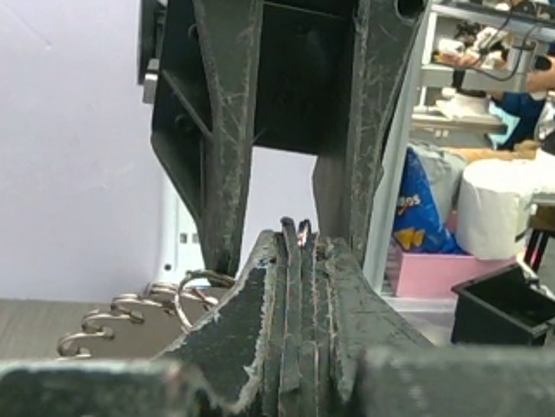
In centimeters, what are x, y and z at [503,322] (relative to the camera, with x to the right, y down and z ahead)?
(25.9, 13.0, 76.8)

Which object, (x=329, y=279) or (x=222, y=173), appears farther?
(x=222, y=173)

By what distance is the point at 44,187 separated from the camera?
82.8 cm

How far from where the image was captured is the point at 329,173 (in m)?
0.194

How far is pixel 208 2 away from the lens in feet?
0.579

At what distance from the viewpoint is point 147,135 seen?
32.39 inches

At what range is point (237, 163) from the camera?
17.0cm

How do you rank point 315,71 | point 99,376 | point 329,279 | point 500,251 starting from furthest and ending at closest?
point 500,251, point 315,71, point 329,279, point 99,376

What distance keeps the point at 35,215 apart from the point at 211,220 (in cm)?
72.2

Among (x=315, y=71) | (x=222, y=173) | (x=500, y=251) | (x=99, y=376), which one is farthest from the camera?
(x=500, y=251)

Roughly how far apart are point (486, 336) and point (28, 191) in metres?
0.570

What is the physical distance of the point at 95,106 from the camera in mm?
800

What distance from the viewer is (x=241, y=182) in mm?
169

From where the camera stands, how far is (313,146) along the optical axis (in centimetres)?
22.7

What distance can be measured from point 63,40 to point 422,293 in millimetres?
564

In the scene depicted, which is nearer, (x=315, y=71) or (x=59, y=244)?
(x=315, y=71)

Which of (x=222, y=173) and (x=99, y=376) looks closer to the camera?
(x=99, y=376)

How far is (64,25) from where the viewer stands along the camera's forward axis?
0.760 metres

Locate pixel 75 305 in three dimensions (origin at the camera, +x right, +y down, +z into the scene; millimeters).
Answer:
(-248, 118, 858)

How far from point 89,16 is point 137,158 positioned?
0.174 meters

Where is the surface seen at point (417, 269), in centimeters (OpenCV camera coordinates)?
(19.2, 8.2, 92.5)

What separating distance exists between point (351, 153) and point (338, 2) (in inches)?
2.21

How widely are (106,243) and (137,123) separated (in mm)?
159
